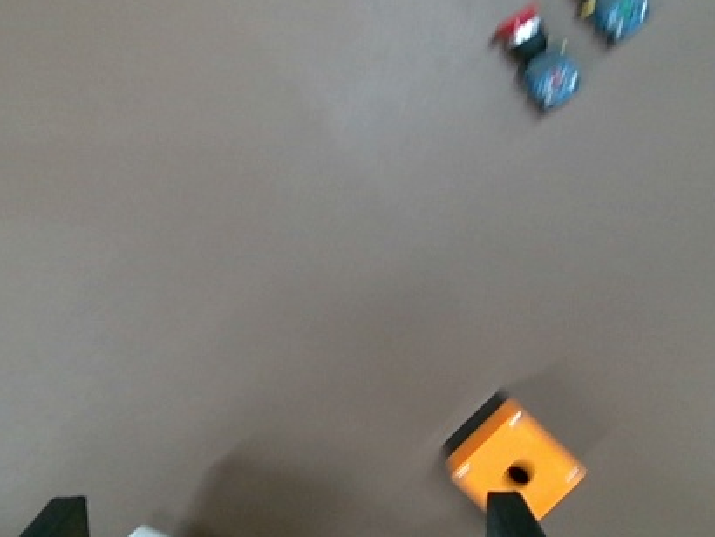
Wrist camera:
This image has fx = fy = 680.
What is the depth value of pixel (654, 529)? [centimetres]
Around 61.7 centimetres.

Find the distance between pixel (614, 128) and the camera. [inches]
Close to 22.5 inches.

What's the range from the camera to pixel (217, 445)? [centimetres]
60.3 centimetres or so.

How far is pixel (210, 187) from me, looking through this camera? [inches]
About 22.6 inches.

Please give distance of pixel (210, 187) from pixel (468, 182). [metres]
It comes to 0.220 metres.

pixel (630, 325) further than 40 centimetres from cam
Yes

